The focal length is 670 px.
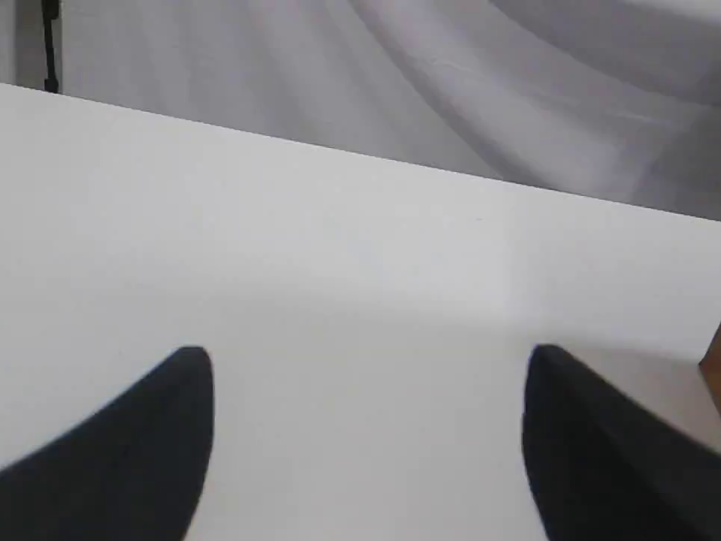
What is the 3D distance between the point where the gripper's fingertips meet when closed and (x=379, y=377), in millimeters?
256

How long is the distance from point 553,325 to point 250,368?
202mm

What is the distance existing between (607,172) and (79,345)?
1152 millimetres

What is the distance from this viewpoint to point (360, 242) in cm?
50.1

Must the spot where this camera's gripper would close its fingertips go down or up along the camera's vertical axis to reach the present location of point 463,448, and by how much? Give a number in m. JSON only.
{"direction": "down", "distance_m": 0.065}

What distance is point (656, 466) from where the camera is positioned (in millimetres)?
79

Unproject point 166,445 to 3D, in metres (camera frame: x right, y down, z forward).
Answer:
(-0.027, 0.024, 0.097)

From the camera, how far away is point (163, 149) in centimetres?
59.3

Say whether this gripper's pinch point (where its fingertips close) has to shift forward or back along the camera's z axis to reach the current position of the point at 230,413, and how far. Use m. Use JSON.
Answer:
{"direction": "forward", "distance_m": 0.216}

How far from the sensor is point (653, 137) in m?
1.243

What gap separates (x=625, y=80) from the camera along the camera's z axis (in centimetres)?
119.2

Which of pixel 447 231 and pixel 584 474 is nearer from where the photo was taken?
pixel 584 474

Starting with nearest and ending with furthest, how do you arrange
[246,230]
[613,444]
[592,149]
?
[613,444]
[246,230]
[592,149]

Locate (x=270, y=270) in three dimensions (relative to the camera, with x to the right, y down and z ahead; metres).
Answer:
(-0.060, 0.000, 0.455)

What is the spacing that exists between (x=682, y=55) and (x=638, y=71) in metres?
0.072

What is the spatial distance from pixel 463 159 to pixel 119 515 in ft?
4.296

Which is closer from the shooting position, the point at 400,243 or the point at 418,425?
the point at 418,425

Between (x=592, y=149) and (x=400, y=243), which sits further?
(x=592, y=149)

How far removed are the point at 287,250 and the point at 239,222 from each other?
0.051m

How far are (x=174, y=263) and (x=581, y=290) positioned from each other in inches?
11.17

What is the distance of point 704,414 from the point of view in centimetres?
38.4

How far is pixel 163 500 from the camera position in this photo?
9.7 cm

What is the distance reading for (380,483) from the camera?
0.313 m

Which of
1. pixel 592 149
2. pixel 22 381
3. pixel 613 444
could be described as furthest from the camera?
pixel 592 149

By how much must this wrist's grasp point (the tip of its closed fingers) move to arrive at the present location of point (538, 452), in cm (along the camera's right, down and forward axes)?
(2.7, 0.8, -0.8)

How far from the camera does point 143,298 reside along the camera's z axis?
16.09 inches

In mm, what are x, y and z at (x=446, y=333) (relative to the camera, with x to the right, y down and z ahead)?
(53, 39, 420)
